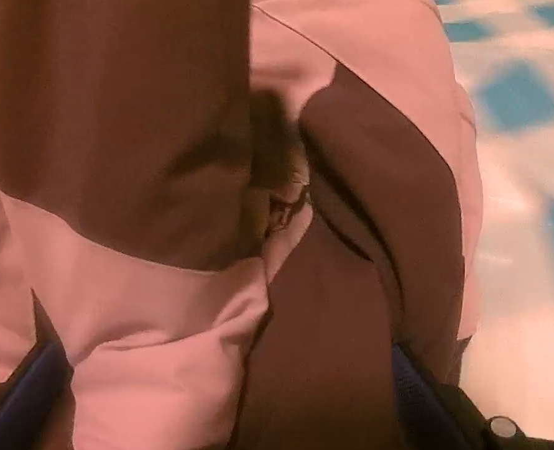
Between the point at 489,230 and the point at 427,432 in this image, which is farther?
the point at 489,230

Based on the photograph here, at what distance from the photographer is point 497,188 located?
162 millimetres

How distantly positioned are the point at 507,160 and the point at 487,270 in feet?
0.211

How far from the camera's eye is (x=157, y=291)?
8.2cm

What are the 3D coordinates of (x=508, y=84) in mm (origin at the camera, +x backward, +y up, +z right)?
(-201, 89, 151)

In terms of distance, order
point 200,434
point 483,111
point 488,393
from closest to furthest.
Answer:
point 200,434
point 488,393
point 483,111

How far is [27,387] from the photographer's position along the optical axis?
0.072m

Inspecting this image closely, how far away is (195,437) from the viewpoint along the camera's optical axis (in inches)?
2.92

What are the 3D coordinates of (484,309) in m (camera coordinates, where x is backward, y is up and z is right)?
(-0.135, -0.032, 0.084)

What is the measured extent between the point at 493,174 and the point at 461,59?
11.7 cm

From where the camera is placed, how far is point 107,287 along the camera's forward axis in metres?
0.081

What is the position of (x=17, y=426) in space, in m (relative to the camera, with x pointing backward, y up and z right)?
(-0.065, -0.047, -0.059)

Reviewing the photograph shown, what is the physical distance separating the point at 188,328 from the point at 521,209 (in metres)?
0.152

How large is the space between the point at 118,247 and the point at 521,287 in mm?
146

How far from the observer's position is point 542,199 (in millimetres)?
146

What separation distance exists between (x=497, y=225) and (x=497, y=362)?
0.199 ft

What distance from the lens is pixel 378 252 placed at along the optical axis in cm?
10.5

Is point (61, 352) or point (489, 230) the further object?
point (489, 230)

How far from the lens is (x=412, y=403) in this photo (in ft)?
0.283

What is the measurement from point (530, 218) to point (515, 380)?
0.233 feet

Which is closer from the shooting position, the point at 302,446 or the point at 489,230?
the point at 302,446

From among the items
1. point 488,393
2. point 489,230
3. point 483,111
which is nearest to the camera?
point 488,393

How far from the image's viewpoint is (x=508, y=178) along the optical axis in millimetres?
163
